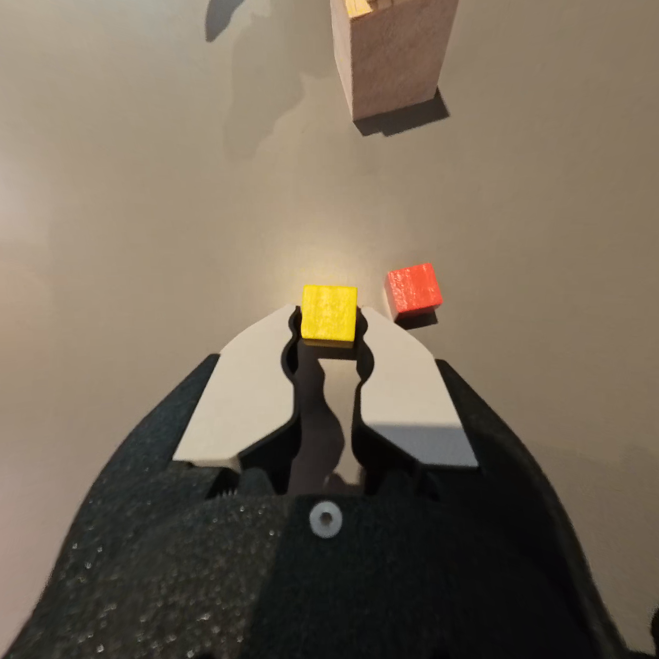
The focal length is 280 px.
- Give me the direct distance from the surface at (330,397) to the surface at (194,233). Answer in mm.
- 128 mm.
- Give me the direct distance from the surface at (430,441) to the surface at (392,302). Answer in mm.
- 80 mm.
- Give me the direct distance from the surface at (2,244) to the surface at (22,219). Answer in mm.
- 21 mm.
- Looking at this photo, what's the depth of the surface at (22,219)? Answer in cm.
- 18.4 cm.
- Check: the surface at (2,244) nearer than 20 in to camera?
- Yes.
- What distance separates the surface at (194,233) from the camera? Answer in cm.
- 16.9 cm.
